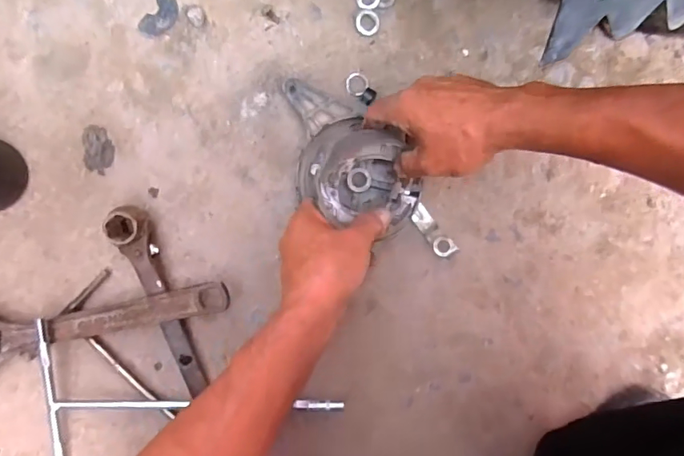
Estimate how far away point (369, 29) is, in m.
0.49
